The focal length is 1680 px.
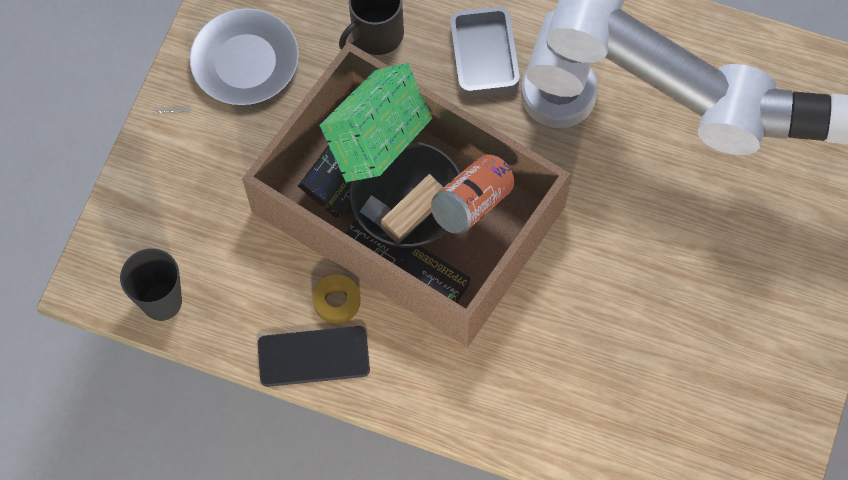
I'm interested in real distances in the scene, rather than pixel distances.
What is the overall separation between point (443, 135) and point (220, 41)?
38.1cm

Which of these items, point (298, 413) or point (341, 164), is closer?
point (341, 164)

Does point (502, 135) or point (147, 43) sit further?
point (147, 43)

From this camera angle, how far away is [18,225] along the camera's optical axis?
3.17m

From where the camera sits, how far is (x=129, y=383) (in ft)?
10.01

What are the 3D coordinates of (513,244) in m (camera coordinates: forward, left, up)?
(2.318, -0.123, -0.006)

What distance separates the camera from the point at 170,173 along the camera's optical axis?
2.50 m

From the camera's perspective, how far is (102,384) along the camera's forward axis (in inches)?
120.16

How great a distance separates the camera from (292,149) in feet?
8.03

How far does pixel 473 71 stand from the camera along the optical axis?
2.55 metres

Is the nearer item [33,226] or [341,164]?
[341,164]

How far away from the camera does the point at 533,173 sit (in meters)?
2.40

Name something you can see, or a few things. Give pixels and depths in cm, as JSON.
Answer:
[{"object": "block", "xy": [375, 210], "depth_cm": 237.1}]

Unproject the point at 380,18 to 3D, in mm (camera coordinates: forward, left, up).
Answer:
(2587, 67, 340)

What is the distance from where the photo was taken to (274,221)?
2.44m

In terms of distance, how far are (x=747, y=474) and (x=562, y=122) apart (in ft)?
1.90

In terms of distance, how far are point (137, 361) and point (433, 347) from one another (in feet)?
2.84

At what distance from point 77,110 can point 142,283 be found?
954mm
